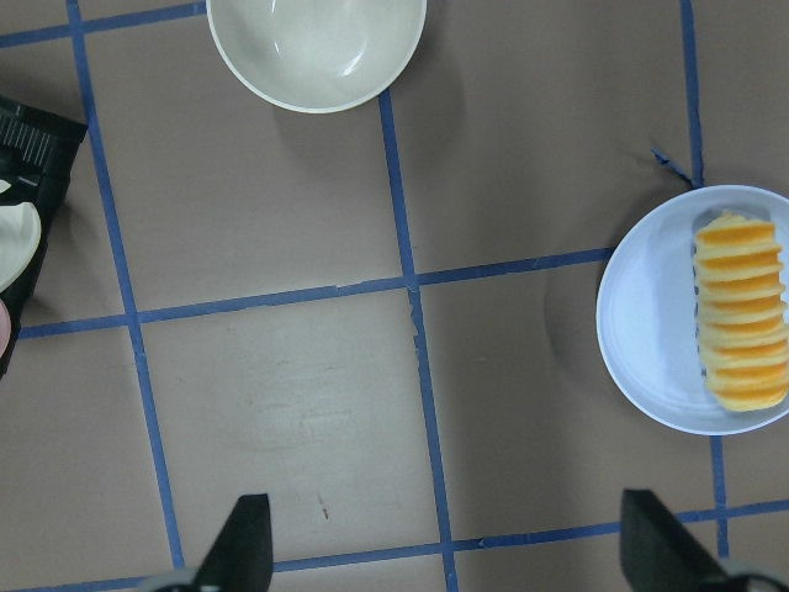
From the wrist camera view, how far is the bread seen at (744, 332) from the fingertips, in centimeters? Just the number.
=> 37.1
